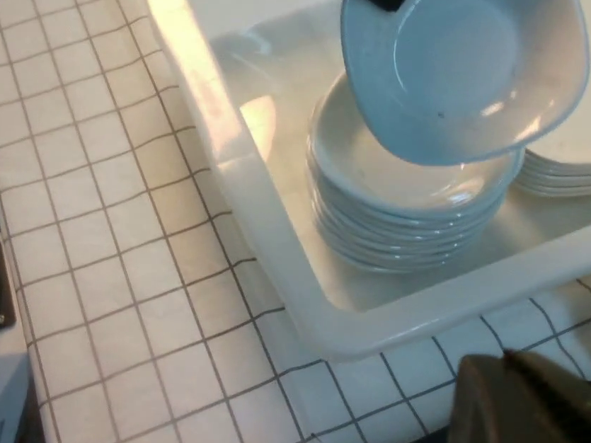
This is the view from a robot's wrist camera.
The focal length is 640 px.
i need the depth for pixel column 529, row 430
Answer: 8.9 centimetres or so.
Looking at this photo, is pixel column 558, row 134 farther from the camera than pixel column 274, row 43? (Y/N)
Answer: N
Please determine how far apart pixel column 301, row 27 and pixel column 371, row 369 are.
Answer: Approximately 33.8 centimetres.
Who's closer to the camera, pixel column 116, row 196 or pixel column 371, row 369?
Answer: Closer: pixel column 371, row 369
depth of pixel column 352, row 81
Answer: Close to 34.5 centimetres.
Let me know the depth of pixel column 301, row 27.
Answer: I'd estimate 62.3 centimetres.
